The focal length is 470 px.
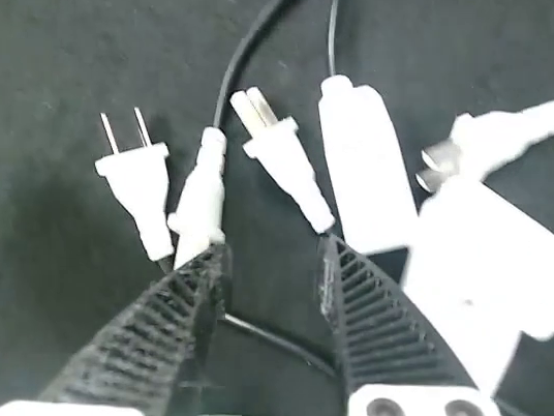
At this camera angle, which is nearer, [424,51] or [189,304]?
[189,304]

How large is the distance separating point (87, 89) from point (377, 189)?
0.12m

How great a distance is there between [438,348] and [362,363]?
1.6 cm

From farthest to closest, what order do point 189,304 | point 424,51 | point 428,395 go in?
point 424,51, point 189,304, point 428,395

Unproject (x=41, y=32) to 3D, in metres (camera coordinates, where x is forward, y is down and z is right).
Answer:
(0.185, -0.070, -0.094)

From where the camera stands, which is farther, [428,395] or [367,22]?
[367,22]

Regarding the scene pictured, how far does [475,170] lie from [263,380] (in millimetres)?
102

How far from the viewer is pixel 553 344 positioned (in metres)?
0.16

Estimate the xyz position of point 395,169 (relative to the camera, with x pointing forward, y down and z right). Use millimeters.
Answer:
(144, -12, 36)

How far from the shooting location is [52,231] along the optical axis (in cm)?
18.0

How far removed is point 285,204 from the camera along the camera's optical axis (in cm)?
17.2

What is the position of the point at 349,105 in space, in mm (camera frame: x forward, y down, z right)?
(148, -32, 23)

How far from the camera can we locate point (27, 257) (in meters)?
0.18

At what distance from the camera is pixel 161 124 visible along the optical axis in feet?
0.58

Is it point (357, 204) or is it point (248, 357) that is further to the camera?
point (248, 357)

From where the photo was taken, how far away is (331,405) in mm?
167

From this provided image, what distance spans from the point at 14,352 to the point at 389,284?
14.7cm

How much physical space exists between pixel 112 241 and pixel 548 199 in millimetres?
158

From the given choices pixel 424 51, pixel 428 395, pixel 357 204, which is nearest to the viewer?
pixel 428 395

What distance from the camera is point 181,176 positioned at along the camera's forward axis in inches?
6.95

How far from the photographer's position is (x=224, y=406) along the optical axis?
0.560 feet

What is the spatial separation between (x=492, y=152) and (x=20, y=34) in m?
0.18

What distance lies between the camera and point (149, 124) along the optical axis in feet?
0.59
